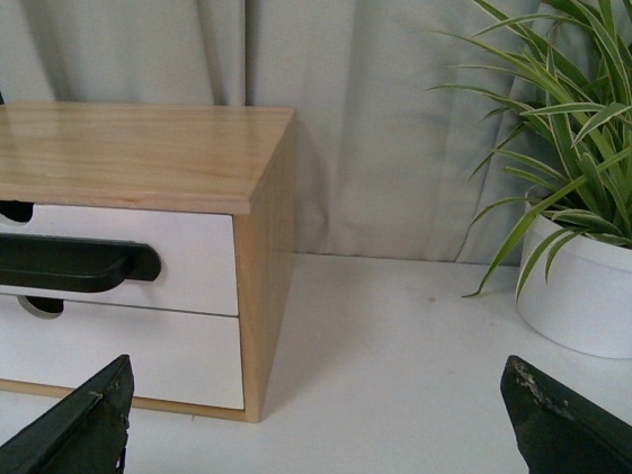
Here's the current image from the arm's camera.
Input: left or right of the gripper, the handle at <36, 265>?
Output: left
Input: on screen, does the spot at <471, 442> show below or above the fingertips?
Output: below
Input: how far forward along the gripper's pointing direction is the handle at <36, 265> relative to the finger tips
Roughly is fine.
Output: 0.18 meters
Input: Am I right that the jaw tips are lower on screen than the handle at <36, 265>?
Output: yes
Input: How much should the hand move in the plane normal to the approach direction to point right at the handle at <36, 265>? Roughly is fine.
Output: 0.16 meters to the left / 0.08 meters down
